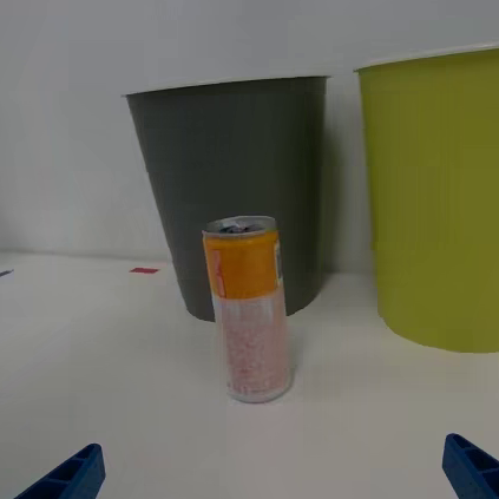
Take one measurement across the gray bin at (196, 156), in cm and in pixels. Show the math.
Actual size ≈ 16.2 cm
Edges: (158, 206), (319, 192)
Apparent size = √((319 - 158)² + (206 - 192)²) = 162 px
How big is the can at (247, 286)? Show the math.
Actual size ≈ 13.8 cm
Edges: (238, 217), (264, 401)
Apparent size = √((264 - 238)² + (401 - 217)²) = 186 px
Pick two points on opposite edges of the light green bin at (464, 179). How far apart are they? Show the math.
Actual size ≈ 22.6 cm
Edges: (458, 54), (483, 351)
Apparent size = √((483 - 458)² + (351 - 54)²) = 298 px
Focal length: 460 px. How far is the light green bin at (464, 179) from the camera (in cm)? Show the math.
Depth = focal length × actual size / apparent size = 460 × 22.6 / 298 = 34.9 cm
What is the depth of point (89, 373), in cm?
41.9
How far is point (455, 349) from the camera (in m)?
0.396
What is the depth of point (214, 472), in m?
0.292
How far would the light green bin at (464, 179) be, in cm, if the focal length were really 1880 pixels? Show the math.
Depth = focal length × actual size / apparent size = 1880 × 22.6 / 298 = 142.6 cm
